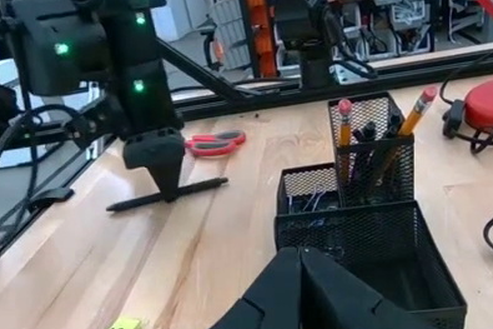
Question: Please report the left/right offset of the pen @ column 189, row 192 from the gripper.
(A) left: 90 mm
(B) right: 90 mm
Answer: (A) left: 90 mm

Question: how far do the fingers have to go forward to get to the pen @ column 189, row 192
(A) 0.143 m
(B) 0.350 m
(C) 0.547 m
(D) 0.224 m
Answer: (B) 0.350 m

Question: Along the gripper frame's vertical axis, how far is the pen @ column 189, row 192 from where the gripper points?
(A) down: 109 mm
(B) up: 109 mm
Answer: (A) down: 109 mm

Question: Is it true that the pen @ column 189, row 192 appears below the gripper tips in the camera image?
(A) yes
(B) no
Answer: (B) no

